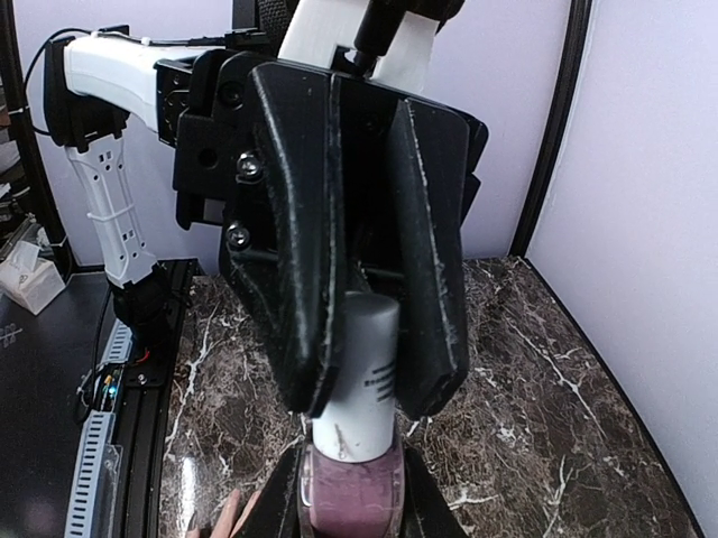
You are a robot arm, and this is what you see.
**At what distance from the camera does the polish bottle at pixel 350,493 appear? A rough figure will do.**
~0.07 m

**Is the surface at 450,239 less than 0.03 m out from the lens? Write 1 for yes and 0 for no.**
0

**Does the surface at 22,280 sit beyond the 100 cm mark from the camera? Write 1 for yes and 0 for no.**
0

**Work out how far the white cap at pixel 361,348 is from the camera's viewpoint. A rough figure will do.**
~0.06 m

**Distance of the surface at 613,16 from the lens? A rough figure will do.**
~0.47 m

